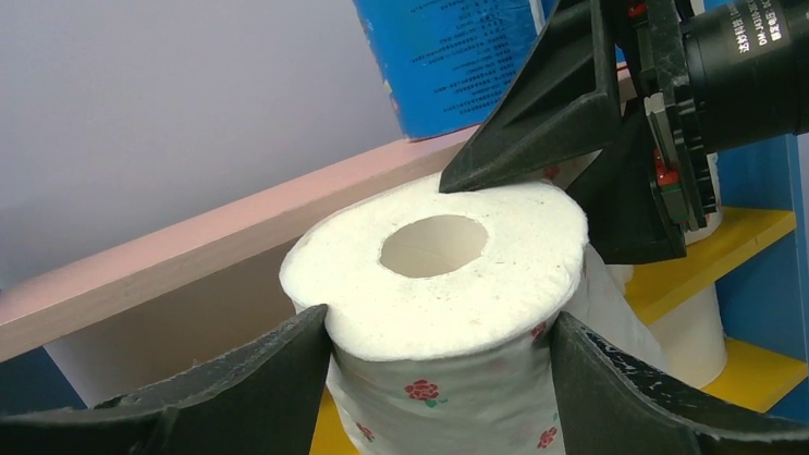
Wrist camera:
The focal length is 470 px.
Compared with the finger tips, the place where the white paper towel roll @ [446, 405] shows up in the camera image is lower.
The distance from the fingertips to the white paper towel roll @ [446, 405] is 2.9 centimeters.
